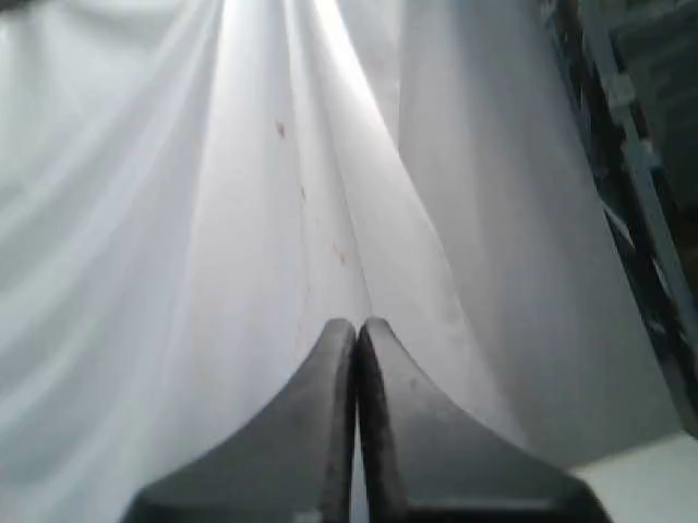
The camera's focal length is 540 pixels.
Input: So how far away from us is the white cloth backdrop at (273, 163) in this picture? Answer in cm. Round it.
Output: 92 cm
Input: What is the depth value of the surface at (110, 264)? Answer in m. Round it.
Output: 0.90 m
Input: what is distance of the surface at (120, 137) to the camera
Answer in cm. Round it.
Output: 89 cm
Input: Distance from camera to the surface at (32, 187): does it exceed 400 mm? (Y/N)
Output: Y
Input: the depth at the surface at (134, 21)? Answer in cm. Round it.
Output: 87 cm
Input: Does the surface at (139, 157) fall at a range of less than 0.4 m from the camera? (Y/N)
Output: N
